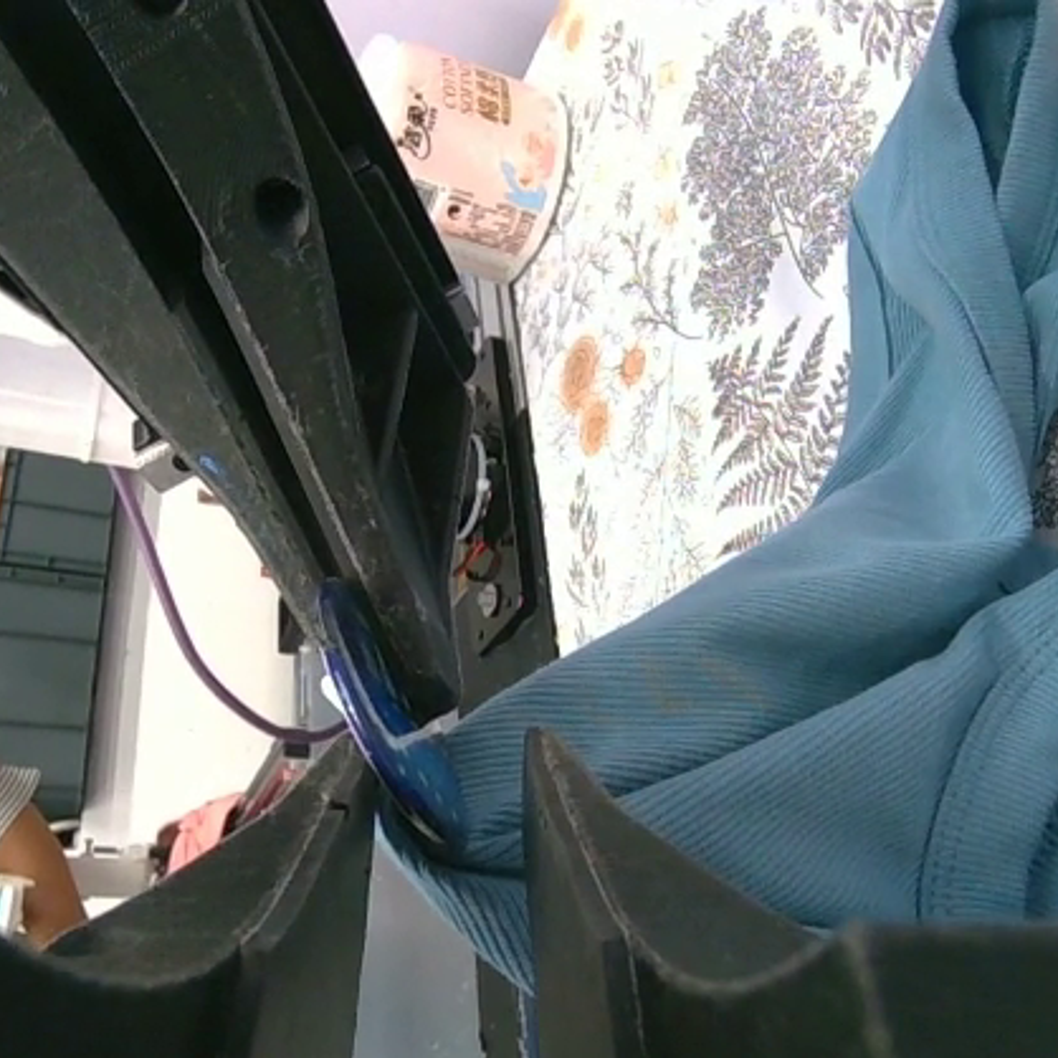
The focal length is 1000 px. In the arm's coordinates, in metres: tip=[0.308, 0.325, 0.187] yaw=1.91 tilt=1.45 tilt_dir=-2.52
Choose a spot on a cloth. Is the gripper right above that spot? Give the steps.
Cloth: at (899, 715)
Going straight down, the gripper lands at: (791, 784)
Gap right in the picture ≈ 0.001 m
Gap up in the picture ≈ 0.015 m
Picture right, in the arm's axes = (cos(yaw), sin(yaw)) = (cos(1.91), sin(1.91)) = (-0.333, 0.943)
Picture up, in the arm's axes = (-sin(yaw), cos(yaw)) = (-0.943, -0.333)
Move = gap right × picture right + gap up × picture up = 0.001 × (-0.333, 0.943) + 0.015 × (-0.943, -0.333) = (-0.014, -0.004) m
Target = tip + move = (0.308, 0.325) + (-0.014, -0.004) = (0.294, 0.321) m
Distance to move = √((-0.014)² + (-0.004)²) = 0.015 m
Lined up (within 0.02 m)? 0.015 < 0.02, so yes
